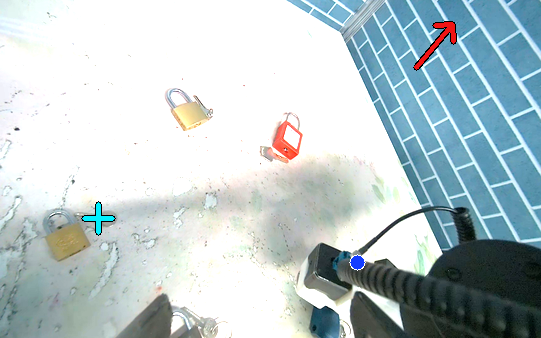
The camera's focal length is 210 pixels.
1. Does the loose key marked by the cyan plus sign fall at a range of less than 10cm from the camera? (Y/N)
N.
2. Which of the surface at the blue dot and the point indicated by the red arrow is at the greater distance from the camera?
point indicated by the red arrow
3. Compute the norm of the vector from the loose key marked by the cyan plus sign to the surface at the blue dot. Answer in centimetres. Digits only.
20.3
